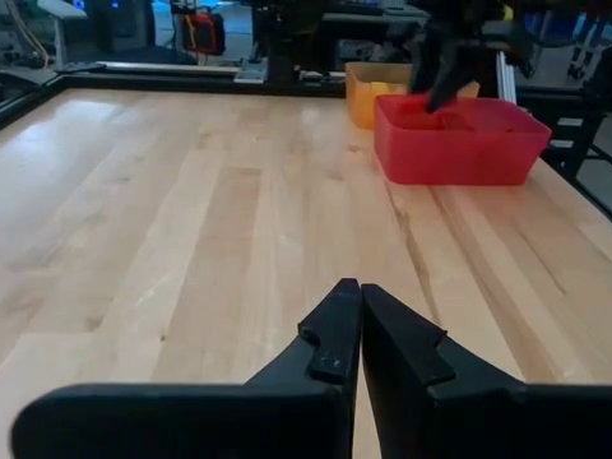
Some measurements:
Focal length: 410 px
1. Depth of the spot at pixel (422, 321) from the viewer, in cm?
7.9
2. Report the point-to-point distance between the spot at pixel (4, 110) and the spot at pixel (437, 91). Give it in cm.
57.2
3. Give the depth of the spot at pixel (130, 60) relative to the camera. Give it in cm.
217.7
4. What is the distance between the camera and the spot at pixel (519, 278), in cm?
33.8
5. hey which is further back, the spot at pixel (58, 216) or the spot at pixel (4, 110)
spot at pixel (4, 110)
